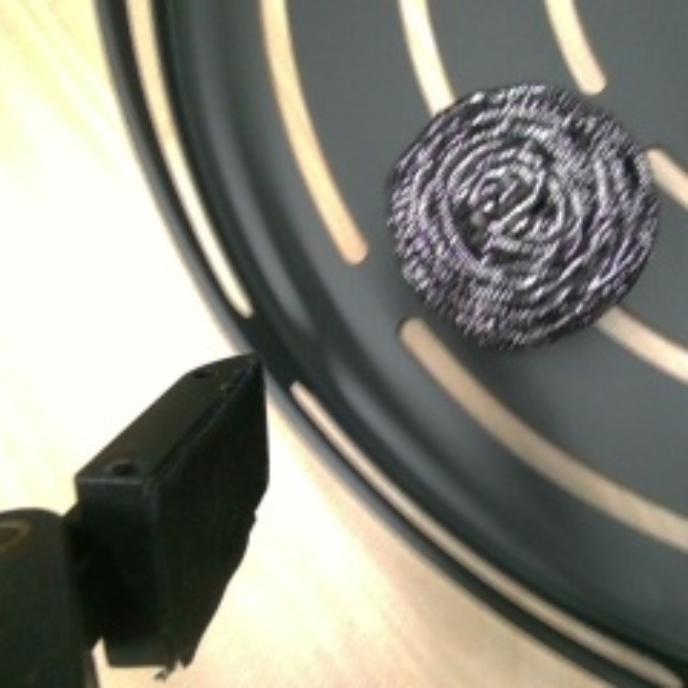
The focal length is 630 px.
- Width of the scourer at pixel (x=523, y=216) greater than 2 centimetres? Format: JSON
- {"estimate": true}
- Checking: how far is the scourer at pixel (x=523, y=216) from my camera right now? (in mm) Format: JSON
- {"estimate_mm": 135}
